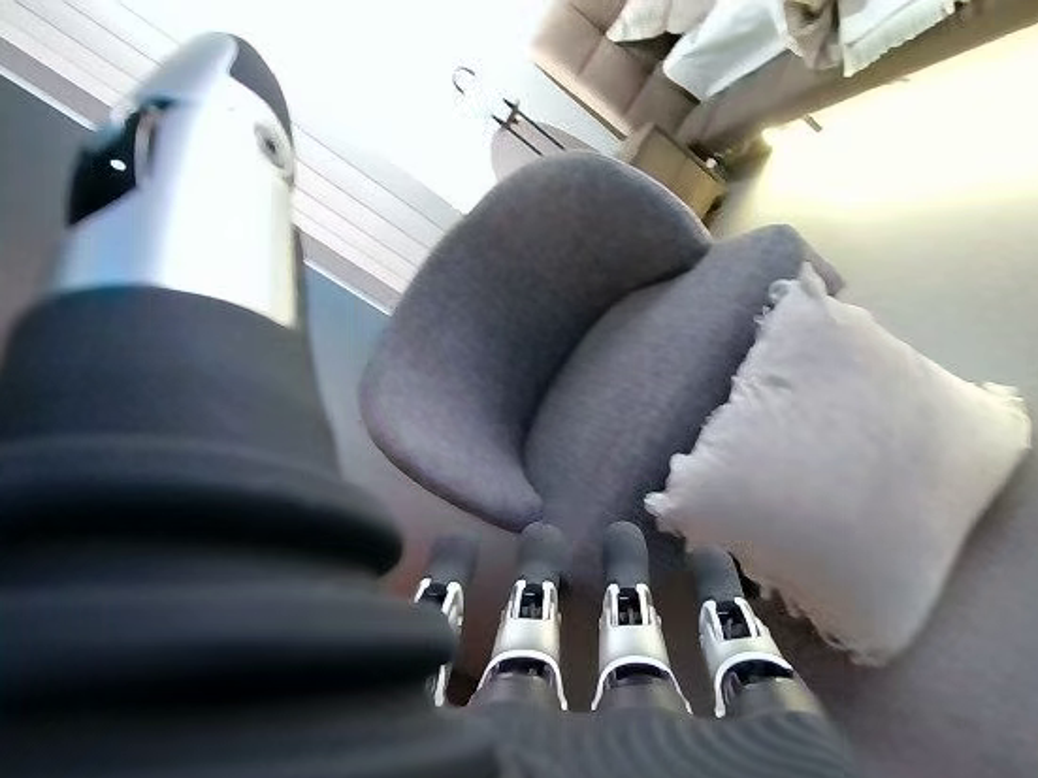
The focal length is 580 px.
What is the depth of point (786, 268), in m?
0.81
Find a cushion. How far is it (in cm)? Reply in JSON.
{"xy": [848, 468], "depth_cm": 68.4}
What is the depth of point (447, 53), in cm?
194.7
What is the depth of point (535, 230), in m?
1.17
